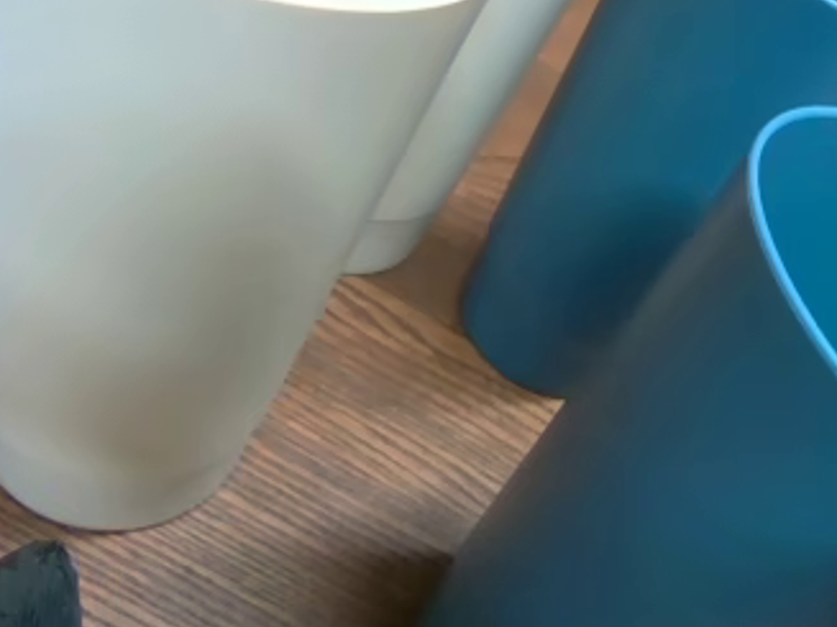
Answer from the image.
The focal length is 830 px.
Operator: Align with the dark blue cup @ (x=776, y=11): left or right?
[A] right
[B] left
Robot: A
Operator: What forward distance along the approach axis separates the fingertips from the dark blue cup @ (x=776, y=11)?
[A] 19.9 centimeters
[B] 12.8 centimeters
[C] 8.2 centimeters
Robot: B
